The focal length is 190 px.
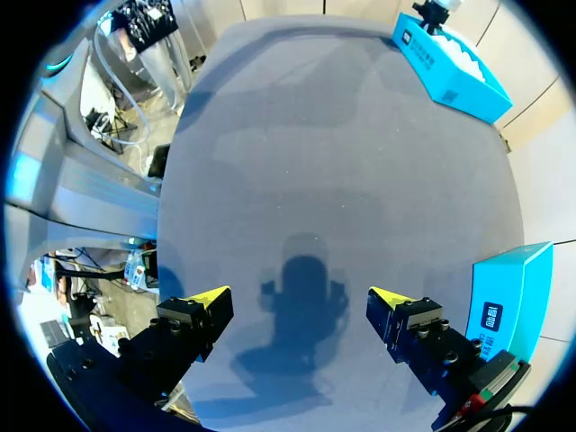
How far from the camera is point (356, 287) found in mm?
275

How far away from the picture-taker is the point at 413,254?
278 mm

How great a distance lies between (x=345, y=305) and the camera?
0.890 feet

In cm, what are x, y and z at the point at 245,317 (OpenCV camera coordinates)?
(-9.1, 15.8, 27.4)

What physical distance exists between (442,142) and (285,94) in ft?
1.184

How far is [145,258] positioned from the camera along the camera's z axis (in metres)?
0.722

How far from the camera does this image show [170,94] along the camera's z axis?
1046 millimetres

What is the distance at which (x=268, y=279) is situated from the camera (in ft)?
0.928

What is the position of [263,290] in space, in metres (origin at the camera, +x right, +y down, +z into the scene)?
(-0.058, 0.108, 0.281)

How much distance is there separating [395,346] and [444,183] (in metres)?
0.355

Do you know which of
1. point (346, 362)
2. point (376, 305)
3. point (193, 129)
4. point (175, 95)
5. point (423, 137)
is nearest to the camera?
point (376, 305)

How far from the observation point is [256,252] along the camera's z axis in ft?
0.952

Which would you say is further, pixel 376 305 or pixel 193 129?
pixel 193 129

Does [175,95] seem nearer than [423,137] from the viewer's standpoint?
No

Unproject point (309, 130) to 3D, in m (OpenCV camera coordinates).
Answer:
(0.016, -0.166, 0.320)

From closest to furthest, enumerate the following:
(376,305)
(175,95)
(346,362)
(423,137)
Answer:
(376,305) < (346,362) < (423,137) < (175,95)

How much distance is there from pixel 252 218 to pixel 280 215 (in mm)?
46

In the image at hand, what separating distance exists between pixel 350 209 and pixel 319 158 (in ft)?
0.328

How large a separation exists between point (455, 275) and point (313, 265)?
0.935ft

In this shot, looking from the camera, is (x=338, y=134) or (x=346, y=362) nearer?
(x=346, y=362)

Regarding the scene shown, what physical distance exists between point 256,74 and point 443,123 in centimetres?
47.5

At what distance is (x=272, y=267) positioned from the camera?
11.24 inches

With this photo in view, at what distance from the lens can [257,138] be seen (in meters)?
0.322
